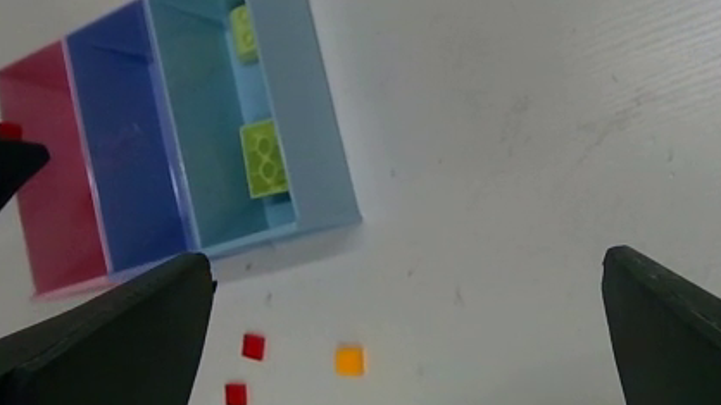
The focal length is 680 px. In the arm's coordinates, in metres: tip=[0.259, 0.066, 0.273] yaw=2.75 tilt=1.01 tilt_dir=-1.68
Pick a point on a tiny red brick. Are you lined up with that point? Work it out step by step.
Tiny red brick: at (250, 343)
Where the gripper would land if lowered straight down: (607, 241)
Offset right in the picture ≈ -0.244 m
Offset up in the picture ≈ -0.069 m
Picture right, in the arm's axes = (cos(yaw), sin(yaw)) = (cos(2.75), sin(2.75)) = (-0.924, 0.382)
Picture up, in the arm's axes = (-sin(yaw), cos(yaw)) = (-0.382, -0.924)
Move = offset right × picture right + offset up × picture up = -0.244 × (-0.924, 0.382) + (-0.069) × (-0.382, -0.924) = (0.252, -0.029) m
Target = tip + move = (0.259, 0.066) + (0.252, -0.029) = (0.511, 0.037) m
Distance to move = √(0.252² + (-0.029)²) = 0.254 m
Lined up (within 0.02 m)? 0.254 ≥ 0.02, so no
